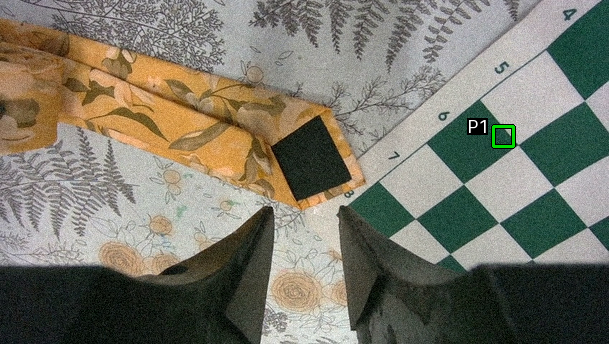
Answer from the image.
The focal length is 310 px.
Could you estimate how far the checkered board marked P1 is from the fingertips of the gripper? ~12.6cm
